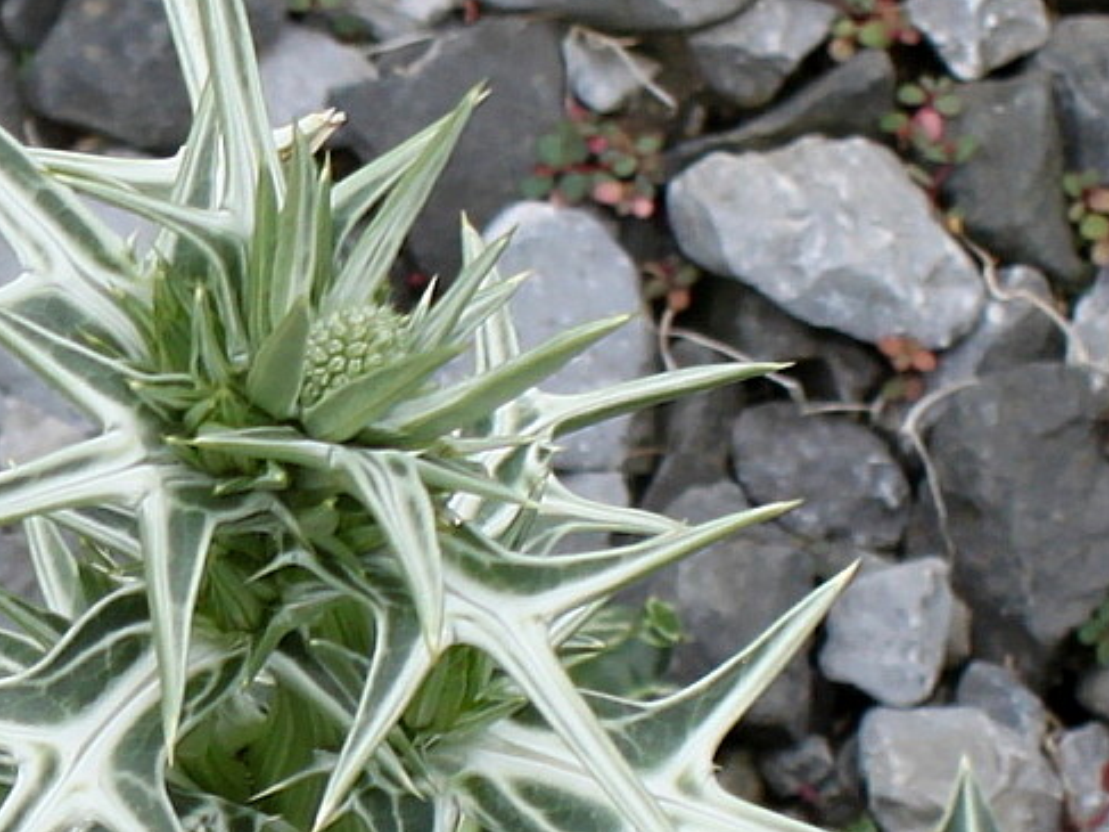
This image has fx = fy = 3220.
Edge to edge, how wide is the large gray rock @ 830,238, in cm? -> Somewhere near 3.1 centimeters.
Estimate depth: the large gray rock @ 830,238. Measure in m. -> Somewhere near 0.528 meters.
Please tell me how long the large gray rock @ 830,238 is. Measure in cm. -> That's around 5.4 centimeters.
